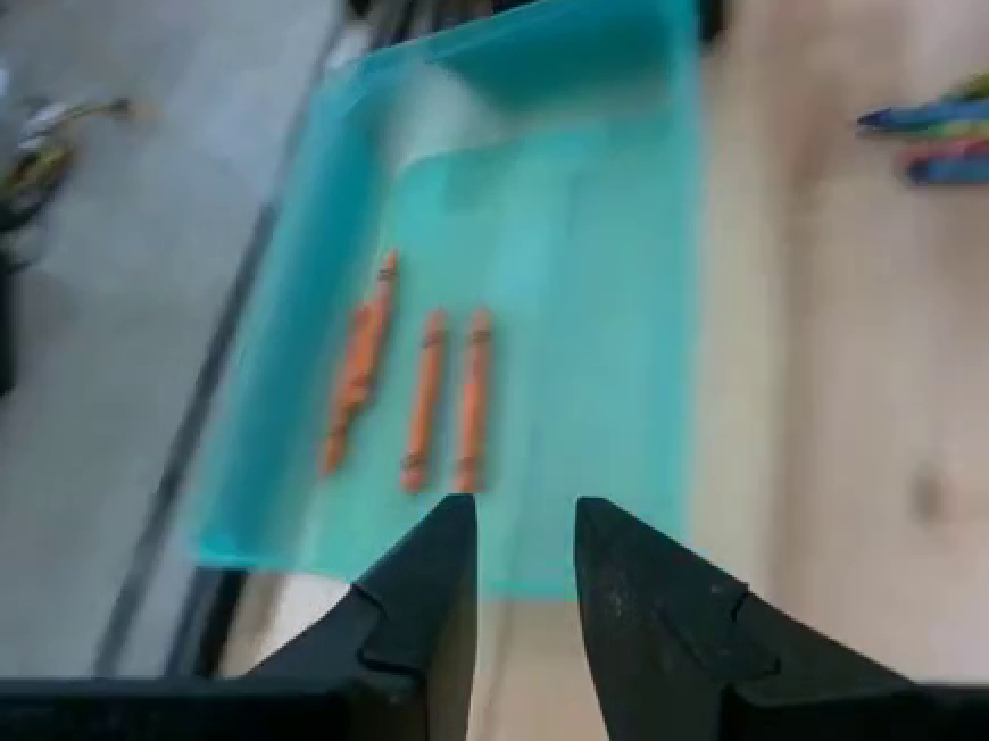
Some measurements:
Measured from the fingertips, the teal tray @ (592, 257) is 24.5 centimeters away.
